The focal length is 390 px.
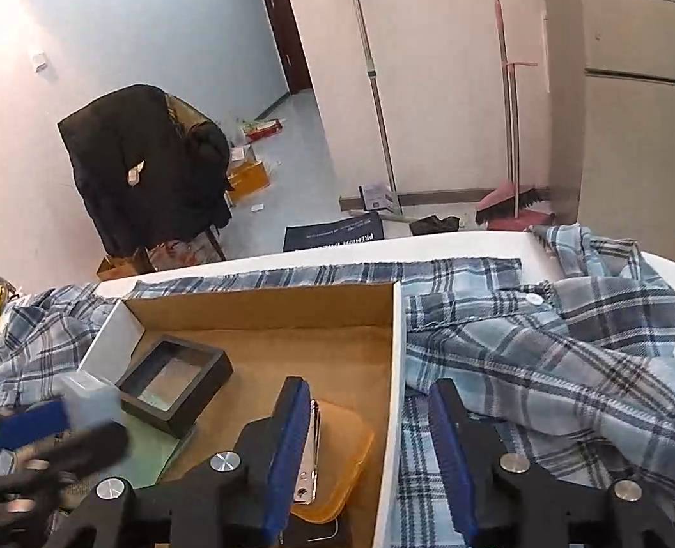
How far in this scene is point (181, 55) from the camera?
2410 millimetres

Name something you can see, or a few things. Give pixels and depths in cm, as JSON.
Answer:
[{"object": "orange pouch", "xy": [348, 462], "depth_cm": 16.8}, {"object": "rumpled blue plaid shirt", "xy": [590, 372], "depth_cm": 16.7}]

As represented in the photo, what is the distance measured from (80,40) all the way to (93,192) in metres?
1.122

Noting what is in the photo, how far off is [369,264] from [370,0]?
1.322 m

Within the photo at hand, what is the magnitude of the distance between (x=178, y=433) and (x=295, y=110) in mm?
3715

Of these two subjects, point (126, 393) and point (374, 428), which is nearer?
point (374, 428)

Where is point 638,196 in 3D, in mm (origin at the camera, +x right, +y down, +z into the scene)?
(934, -255, 946)

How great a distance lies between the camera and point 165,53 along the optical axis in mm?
2252

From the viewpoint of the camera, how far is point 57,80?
4.800ft

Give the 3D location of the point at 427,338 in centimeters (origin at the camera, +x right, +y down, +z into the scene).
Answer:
(5.9, 4.2, 25.0)

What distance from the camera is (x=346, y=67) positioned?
4.574 feet

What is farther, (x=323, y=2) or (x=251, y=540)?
(x=323, y=2)

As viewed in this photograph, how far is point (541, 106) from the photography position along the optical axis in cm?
125.7

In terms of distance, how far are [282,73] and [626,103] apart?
391.2 cm

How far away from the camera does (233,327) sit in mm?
297

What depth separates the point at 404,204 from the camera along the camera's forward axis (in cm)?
172.0

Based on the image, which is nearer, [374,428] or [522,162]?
[374,428]

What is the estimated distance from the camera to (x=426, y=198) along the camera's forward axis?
1677mm
